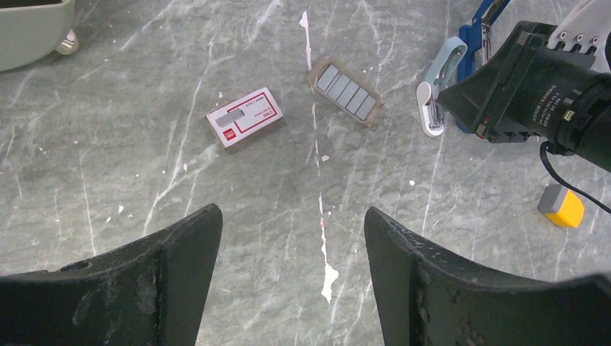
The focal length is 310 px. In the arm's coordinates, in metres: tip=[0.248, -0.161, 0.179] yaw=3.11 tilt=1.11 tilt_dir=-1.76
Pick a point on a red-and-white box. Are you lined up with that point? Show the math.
Red-and-white box: pixel (243, 117)
Going straight down, the gripper lands at: (246, 224)
Error right in the image ≈ -0.011 m
Error up in the image ≈ 0.105 m
Image right, in the arm's axes = (cos(yaw), sin(yaw)) = (cos(3.11), sin(3.11)) = (-1.000, 0.032)
Image up, in the arm's axes = (-sin(yaw), cos(yaw)) = (-0.032, -1.000)
Move = error right × image right + error up × image up = -0.011 × (-1.000, 0.032) + 0.105 × (-0.032, -1.000) = (0.008, -0.105) m
Target = tip + move = (0.248, -0.161) + (0.008, -0.105) = (0.256, -0.266) m
Length of the move = √(0.008² + (-0.105)²) = 0.105 m
Lined up (within 0.02 m)? 0.105 ≥ 0.02, so no
